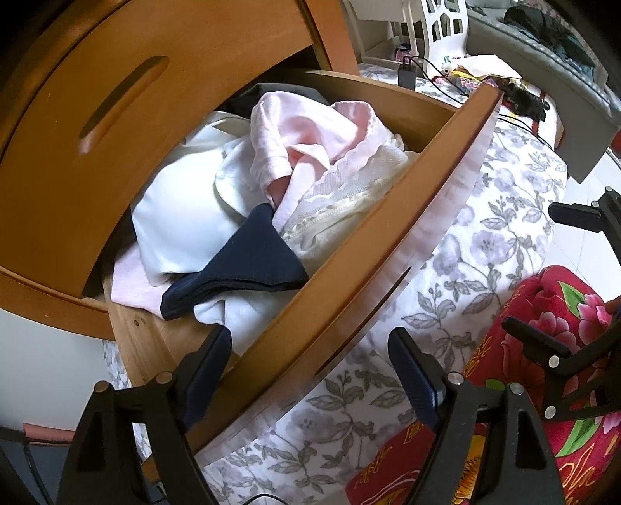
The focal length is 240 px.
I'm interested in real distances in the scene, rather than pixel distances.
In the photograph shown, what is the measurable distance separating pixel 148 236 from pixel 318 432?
0.353 m

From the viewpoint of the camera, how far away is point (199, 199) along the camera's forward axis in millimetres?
183

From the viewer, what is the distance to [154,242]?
0.179 m

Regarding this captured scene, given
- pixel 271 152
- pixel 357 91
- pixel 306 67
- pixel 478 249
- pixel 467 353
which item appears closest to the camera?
pixel 271 152

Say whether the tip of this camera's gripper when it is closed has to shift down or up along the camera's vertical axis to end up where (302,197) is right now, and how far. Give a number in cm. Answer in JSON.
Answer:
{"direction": "up", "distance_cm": 7.7}

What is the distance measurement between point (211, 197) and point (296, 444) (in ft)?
1.229

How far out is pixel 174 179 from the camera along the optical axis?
6.94 inches

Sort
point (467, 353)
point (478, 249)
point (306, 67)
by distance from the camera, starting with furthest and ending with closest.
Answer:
point (478, 249), point (467, 353), point (306, 67)

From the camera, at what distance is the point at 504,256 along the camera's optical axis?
294 mm

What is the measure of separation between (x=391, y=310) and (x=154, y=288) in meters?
0.314

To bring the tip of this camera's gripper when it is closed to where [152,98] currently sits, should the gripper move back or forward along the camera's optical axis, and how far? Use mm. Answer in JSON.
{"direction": "back", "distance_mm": 21}

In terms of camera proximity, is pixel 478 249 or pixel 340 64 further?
pixel 478 249

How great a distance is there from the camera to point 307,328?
0.101 metres

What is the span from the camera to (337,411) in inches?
12.23

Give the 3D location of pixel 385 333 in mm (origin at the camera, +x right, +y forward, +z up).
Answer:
(110, 327, -96)

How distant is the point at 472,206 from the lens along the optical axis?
1.096 ft

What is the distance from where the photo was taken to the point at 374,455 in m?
0.269

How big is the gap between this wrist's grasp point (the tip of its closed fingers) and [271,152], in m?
0.109

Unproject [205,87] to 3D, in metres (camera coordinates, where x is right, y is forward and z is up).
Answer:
(-0.080, 0.131, 0.138)

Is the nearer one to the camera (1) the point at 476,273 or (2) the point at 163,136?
(2) the point at 163,136

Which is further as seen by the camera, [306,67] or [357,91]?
[306,67]

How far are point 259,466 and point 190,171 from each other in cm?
46.1

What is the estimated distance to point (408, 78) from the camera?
1.508ft

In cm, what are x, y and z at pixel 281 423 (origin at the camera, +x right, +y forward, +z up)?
(-4.6, 32.8, -25.5)

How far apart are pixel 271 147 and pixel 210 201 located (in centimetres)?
8.1

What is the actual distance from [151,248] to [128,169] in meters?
0.076

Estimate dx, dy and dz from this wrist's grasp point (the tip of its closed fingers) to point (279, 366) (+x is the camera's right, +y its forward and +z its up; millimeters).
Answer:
(-13, -31, -10)
